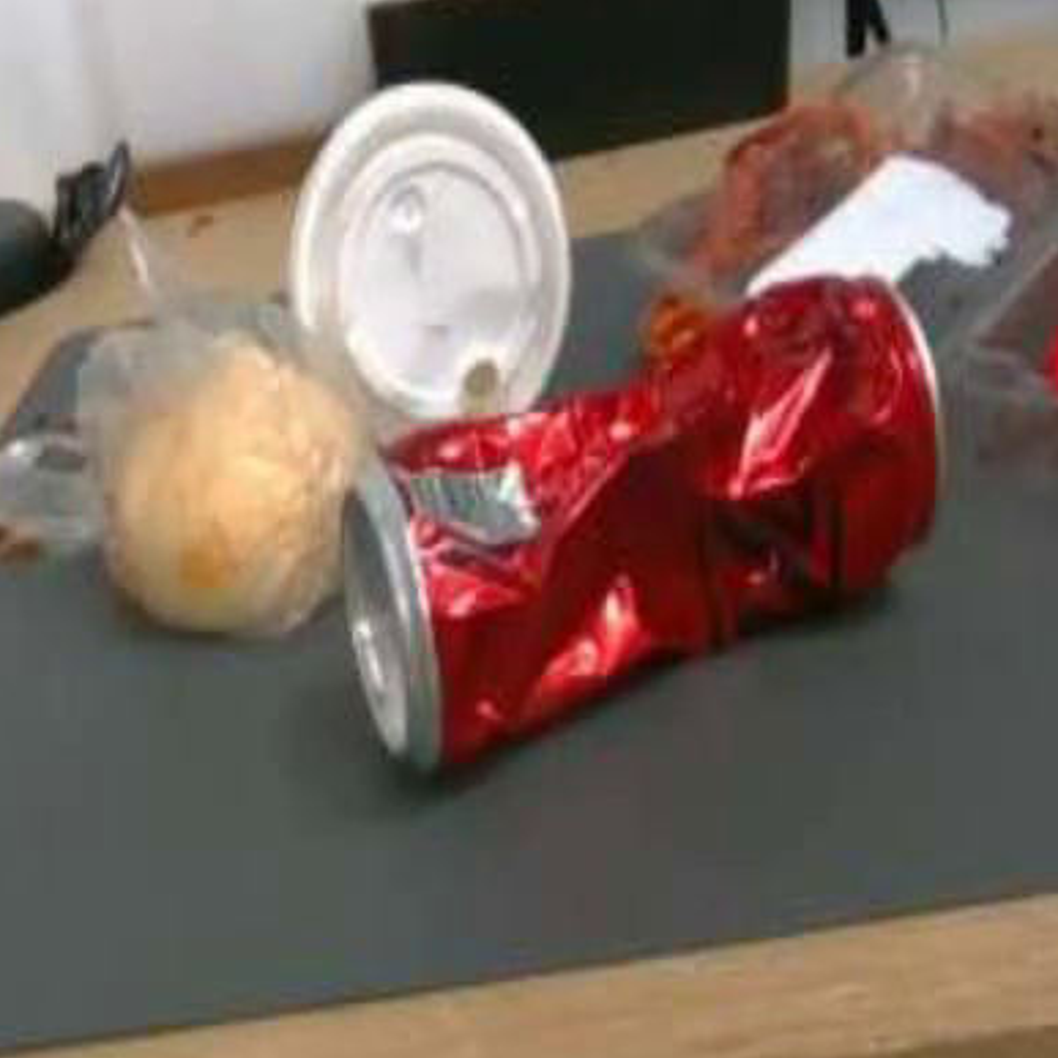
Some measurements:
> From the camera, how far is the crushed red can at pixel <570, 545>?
about 291 mm
